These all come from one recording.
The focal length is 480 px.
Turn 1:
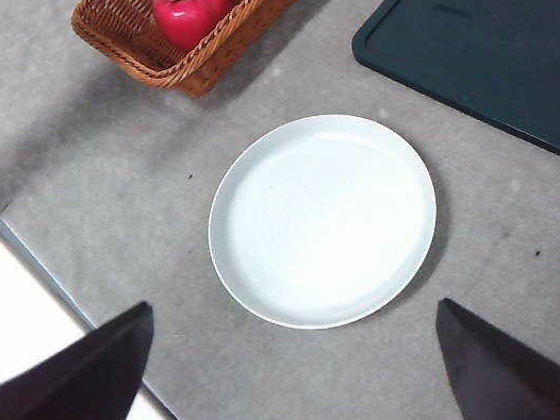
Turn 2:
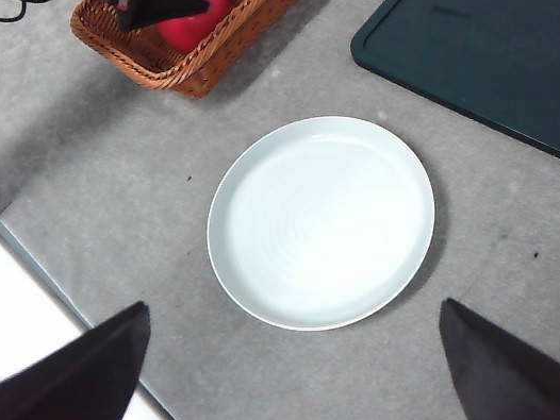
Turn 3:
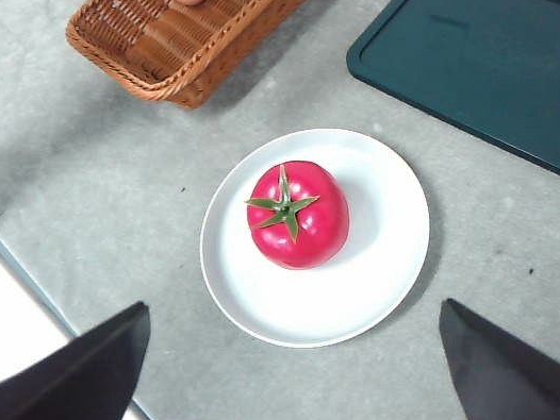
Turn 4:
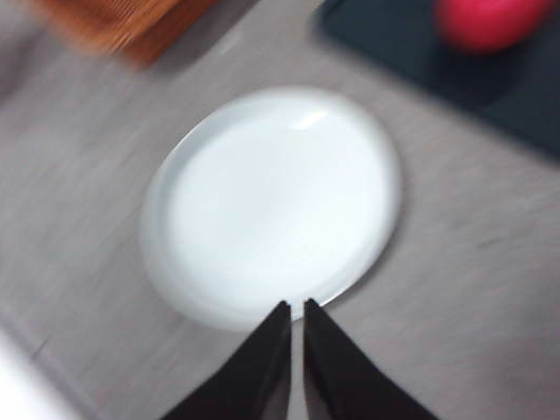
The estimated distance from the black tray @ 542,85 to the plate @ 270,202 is 22.9 centimeters.
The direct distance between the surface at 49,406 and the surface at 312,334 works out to 31.4 centimeters.
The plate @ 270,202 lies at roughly 37.2 centimeters from the camera.
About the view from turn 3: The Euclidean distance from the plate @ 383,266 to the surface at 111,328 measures 28.2 centimeters.
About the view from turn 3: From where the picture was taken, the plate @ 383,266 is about 36.3 centimeters away.
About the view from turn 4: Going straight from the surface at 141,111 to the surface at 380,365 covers 29.7 centimeters.
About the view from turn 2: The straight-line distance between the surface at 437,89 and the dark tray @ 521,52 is 7.6 centimeters.
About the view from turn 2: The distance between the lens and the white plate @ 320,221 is 39.4 centimeters.
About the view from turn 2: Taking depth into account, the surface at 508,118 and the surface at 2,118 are 55.3 centimeters apart.
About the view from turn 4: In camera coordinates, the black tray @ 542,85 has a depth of 36.6 centimeters.
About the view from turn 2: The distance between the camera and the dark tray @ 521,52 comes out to 40.1 centimeters.
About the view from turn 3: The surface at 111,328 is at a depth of 10.6 centimeters.
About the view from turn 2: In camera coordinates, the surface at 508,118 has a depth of 37.9 centimeters.
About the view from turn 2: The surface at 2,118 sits 58.3 centimeters from the camera.
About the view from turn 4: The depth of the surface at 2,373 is 35.9 centimeters.
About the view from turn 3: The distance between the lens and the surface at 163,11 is 56.6 centimeters.
